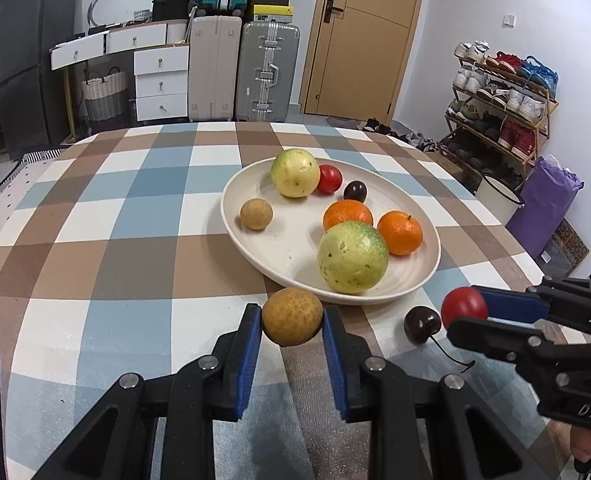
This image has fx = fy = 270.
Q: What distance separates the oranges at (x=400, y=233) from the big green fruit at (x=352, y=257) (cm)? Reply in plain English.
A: Straight line: 8.8 centimetres.
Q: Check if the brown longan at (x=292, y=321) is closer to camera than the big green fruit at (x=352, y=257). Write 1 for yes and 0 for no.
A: 1
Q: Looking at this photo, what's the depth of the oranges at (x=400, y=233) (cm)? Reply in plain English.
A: About 24.8 centimetres.
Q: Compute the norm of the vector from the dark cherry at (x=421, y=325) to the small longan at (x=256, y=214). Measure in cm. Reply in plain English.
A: I'd say 17.2 centimetres.
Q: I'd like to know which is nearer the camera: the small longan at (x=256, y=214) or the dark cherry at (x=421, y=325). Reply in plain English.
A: Pretty sure it's the dark cherry.
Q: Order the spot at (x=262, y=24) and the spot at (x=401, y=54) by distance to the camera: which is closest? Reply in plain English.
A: The spot at (x=262, y=24) is the nearer one.
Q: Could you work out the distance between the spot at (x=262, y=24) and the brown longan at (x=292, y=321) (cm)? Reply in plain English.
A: I get 195.3 centimetres.
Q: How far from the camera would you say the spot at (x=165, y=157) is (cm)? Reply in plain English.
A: The depth is 36.4 centimetres.
